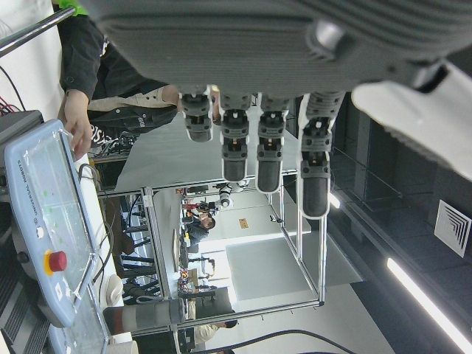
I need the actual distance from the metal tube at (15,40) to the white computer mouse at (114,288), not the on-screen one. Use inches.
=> The metal tube at (15,40) and the white computer mouse at (114,288) are 29.8 in apart.
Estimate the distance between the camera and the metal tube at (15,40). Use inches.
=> Seen from the camera, the metal tube at (15,40) lies at a depth of 22.6 in.
